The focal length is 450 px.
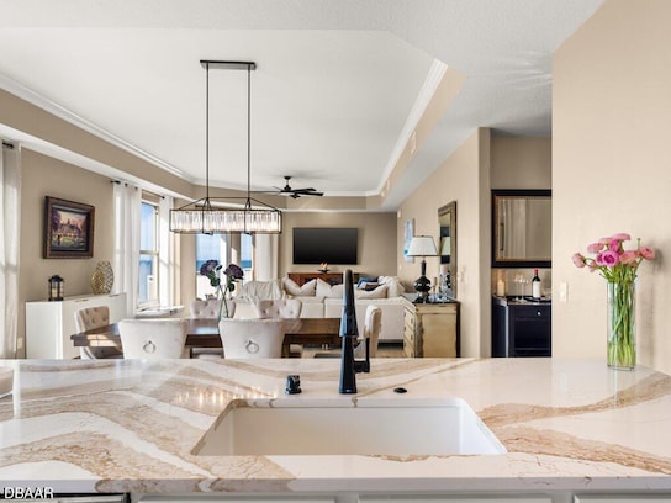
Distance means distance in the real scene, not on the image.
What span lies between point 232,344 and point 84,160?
12.5 ft

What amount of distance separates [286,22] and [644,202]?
5.93 feet

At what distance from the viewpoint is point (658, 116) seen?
5.37 feet

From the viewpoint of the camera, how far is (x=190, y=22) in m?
2.28

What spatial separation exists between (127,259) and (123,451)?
261 inches

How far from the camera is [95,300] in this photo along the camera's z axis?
225 inches

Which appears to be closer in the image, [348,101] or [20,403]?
[20,403]

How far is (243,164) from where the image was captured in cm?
744

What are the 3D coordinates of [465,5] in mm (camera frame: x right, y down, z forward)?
(600, -1133, 2081)

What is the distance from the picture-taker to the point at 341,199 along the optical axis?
35.3ft

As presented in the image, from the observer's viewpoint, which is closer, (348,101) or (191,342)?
(191,342)

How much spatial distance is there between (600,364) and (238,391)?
134cm

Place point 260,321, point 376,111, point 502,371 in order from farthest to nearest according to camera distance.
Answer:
point 376,111 → point 260,321 → point 502,371

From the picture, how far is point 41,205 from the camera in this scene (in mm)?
5404

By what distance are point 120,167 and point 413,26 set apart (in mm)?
4969

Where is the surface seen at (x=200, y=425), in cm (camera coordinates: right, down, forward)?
(-33, 43, 113)

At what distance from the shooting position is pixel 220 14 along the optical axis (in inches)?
86.5

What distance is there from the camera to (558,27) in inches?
88.9

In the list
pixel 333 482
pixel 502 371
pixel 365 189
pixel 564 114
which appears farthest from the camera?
pixel 365 189

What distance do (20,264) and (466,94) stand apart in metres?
4.86

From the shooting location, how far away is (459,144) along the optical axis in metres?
4.64

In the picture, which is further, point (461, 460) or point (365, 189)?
point (365, 189)

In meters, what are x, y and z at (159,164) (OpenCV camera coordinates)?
(-2.79, -1.38, 7.32)
